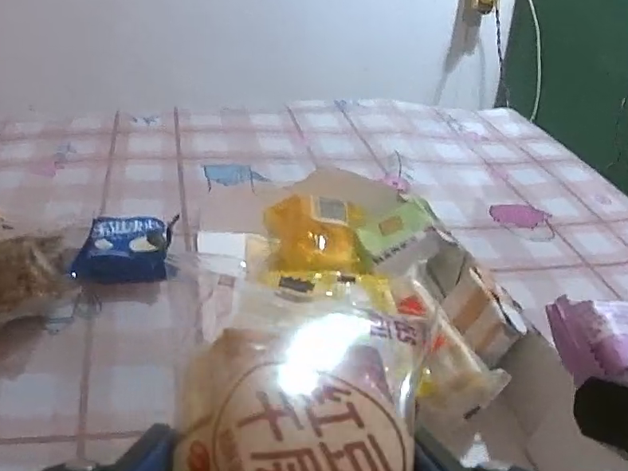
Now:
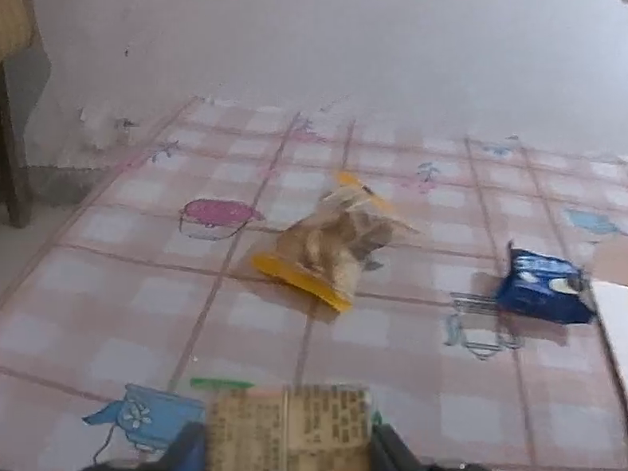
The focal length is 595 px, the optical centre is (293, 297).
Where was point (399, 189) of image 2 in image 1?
[29, 176]
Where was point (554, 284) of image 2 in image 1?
[134, 244]
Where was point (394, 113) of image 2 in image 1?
[101, 99]
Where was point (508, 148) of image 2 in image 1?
[159, 115]
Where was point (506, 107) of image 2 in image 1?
[214, 76]
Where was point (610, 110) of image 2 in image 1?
[325, 62]
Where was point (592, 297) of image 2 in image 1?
[192, 250]
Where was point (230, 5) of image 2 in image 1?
out of view
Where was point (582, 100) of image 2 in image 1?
[294, 56]
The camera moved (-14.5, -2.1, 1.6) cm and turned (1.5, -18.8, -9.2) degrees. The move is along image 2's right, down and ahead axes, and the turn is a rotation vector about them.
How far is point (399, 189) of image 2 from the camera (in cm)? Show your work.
Same point in image 1: (29, 176)
Lens distortion: too large to triangulate
Depth by eye ≈ 52.0 cm
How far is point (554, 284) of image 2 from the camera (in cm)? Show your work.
Same point in image 1: (134, 244)
Lens distortion: too large to triangulate
Depth by eye ≈ 36.4 cm
